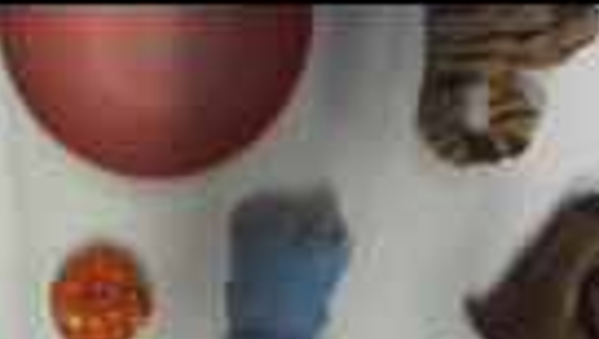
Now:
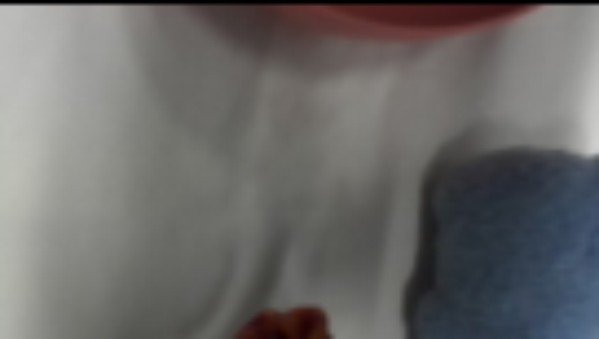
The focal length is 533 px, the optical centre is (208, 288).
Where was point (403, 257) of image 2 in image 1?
[221, 270]
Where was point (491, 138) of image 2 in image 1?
[269, 196]
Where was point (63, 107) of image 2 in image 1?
[9, 199]
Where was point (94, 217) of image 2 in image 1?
[35, 258]
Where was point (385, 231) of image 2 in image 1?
[208, 255]
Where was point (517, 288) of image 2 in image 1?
[257, 299]
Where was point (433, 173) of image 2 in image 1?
[234, 219]
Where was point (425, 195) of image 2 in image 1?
[230, 233]
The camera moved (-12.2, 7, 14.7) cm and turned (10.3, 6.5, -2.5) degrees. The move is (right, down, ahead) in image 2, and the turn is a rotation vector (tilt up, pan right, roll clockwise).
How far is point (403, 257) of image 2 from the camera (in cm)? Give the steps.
Match in image 1: (221, 270)
Lens distortion: small
Without the rotation = (221, 270) rotated by (-10.3, -6.5, 2.5) degrees = (159, 366)
Disparity in x = 159 - 403 = -244 px
Pixels from centre = 159 - 208 = -49 px
Depth = (focal length * move right - pixels from centre * move ahead) / disparity = (533 * (-12.2) - (-49) * 14.7) / (-244) = (-6502.6 - (-720.3)) / (-244) = -5782.3 / (-244) = 23.7 cm
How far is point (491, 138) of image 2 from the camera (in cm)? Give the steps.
Match in image 1: (269, 196)
Lens distortion: small
Without the rotation = (269, 196) rotated by (-10.3, -6.5, 2.5) degrees = (209, 294)
Disparity in x = 209 - 491 = -282 px
Pixels from centre = 209 - 208 = 1 px
Depth = (focal length * move right - pixels from centre * move ahead) / disparity = (533 * (-12.2) - 1 * 14.7) / (-282) = (-6502.6 - 14.7) / (-282) = -6517.3 / (-282) = 23.1 cm
